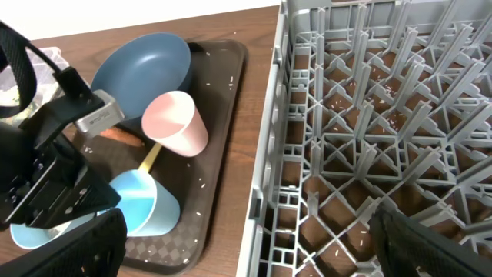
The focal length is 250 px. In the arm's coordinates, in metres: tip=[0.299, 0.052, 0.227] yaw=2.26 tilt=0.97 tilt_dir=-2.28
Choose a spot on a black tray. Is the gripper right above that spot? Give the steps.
Black tray: pixel (164, 255)
Spot straight below the gripper: (293, 262)
Error right in the image ≈ -0.169 m
Error up in the image ≈ 0.011 m
Image right, in the arm's axes = (cos(yaw), sin(yaw)) = (cos(2.26), sin(2.26)) = (-0.636, 0.772)
Image up, in the arm's axes = (-sin(yaw), cos(yaw)) = (-0.772, -0.636)
Move = error right · image right + error up · image up = -0.169 · (-0.636, 0.772) + 0.011 · (-0.772, -0.636) = (0.099, -0.137) m
New position = tip + move = (0.299, 0.052) + (0.099, -0.137) = (0.398, -0.085) m
Length of the move = √(0.099² + (-0.137)²) = 0.169 m
Lined up (within 0.02 m)? 0.169 ≥ 0.02, so no
